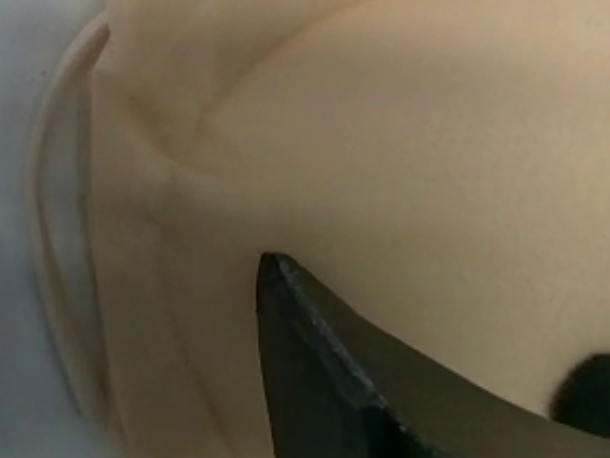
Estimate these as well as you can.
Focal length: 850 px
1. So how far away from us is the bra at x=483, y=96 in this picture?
Approximately 6.4 in
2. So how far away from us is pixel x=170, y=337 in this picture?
Approximately 6.4 in
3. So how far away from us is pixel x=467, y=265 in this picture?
Approximately 6.6 in
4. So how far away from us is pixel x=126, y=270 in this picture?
Approximately 6.3 in
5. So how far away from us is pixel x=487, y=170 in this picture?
Approximately 6.5 in
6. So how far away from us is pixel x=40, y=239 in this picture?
Approximately 6.3 in
